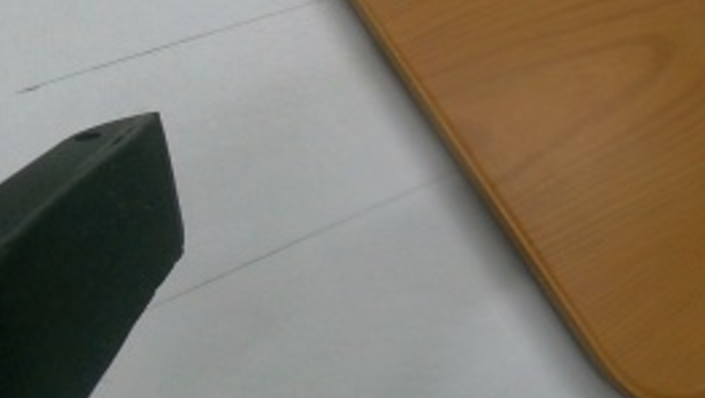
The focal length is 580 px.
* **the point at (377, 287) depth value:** 17.9 cm
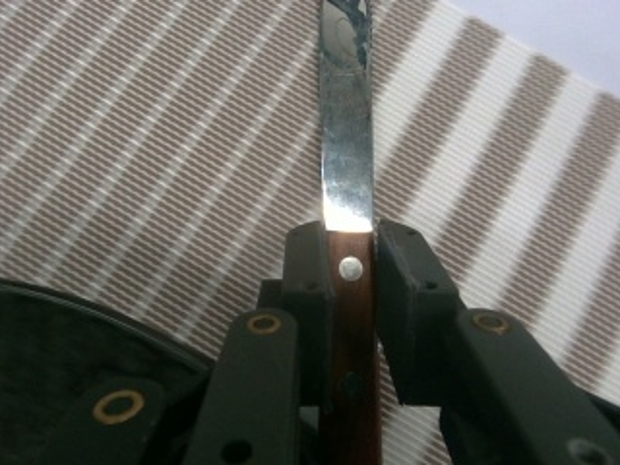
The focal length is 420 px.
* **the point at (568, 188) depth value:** 13.3 cm
